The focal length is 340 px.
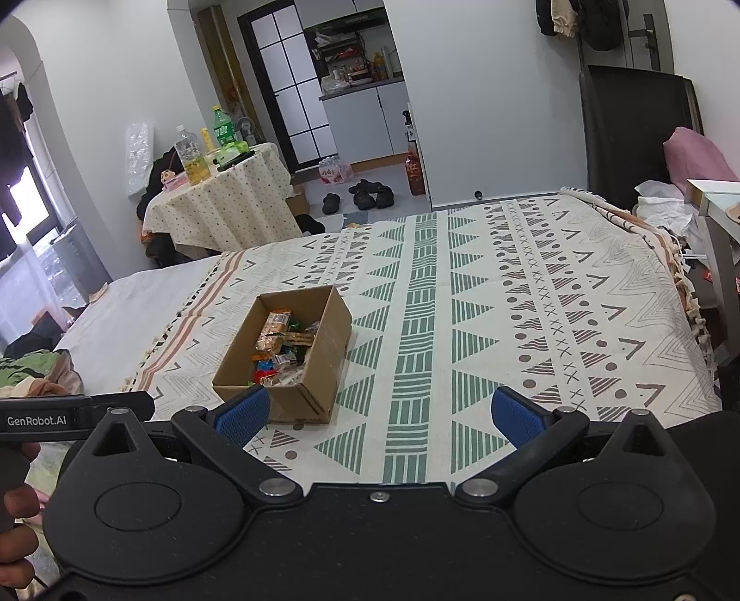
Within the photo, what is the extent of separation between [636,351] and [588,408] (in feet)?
0.394

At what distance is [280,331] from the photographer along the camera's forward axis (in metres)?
0.540

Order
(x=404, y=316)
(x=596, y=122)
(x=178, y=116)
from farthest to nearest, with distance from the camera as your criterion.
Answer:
1. (x=178, y=116)
2. (x=596, y=122)
3. (x=404, y=316)

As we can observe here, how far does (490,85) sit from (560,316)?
4.621 feet

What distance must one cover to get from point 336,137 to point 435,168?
1.416 m

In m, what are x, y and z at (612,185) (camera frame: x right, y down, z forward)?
(0.570, -0.289, 0.665)

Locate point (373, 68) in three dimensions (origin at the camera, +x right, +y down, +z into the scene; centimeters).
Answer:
(-5.4, -214.5, 261.7)

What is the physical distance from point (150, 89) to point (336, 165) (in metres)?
1.627

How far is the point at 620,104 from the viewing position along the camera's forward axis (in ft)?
1.925

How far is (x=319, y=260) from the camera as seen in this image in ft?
2.788

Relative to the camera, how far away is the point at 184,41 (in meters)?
1.315

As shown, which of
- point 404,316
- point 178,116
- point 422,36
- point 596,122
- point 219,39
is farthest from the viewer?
point 219,39

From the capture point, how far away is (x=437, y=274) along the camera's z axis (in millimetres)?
658

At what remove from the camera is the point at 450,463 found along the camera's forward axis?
1.188 ft

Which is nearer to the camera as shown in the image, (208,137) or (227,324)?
(227,324)

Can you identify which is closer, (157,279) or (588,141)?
(588,141)

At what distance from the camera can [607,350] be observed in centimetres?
39.9

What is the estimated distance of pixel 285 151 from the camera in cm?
333.3

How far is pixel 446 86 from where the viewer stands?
1.409 meters

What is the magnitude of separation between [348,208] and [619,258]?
6.405 ft

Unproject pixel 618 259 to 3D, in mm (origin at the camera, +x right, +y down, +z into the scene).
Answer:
(431, -81, 509)

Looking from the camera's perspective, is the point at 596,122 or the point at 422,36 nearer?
the point at 596,122

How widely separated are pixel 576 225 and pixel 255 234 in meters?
1.030
